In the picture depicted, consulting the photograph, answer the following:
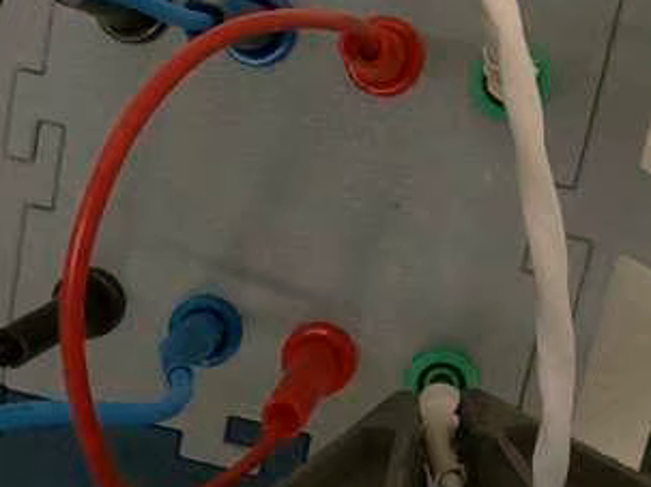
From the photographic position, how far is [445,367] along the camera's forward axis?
6.57 inches

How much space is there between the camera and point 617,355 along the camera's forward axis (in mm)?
245

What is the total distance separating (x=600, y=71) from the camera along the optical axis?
15.6cm

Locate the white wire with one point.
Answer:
[538,245]

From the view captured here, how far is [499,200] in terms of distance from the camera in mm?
162

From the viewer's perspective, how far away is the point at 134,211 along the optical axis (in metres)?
0.173

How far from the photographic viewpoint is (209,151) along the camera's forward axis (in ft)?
0.555

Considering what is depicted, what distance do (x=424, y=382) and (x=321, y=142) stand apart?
48 mm

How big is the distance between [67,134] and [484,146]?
77mm

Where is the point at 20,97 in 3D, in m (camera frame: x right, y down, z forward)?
(-0.056, -0.027, 0.174)

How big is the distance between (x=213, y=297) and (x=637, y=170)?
0.264ft

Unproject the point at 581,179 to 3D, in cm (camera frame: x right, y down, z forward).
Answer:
(4.5, -1.1, 15.9)

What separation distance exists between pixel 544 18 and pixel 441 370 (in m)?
0.065

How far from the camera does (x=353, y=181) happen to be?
0.166 meters

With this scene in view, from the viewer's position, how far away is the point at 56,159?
0.573 feet
